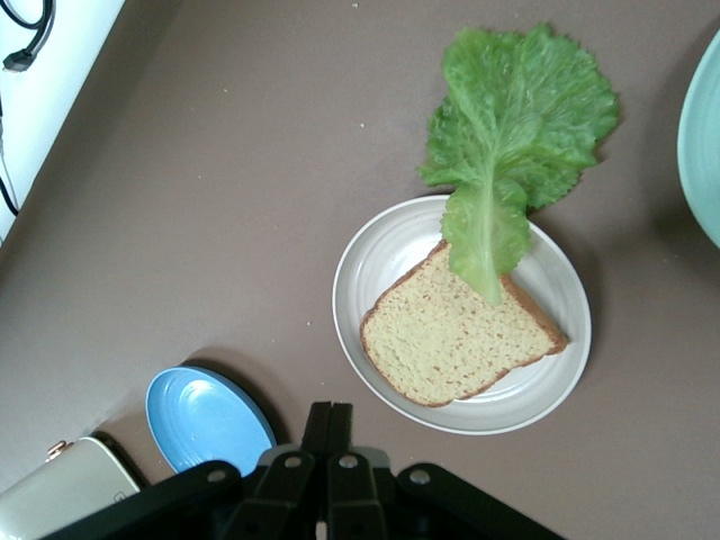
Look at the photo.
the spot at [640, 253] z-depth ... 28.8 cm
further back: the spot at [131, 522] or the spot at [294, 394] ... the spot at [294, 394]
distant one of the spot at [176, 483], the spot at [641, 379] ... the spot at [641, 379]
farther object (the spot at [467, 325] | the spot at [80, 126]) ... the spot at [80, 126]
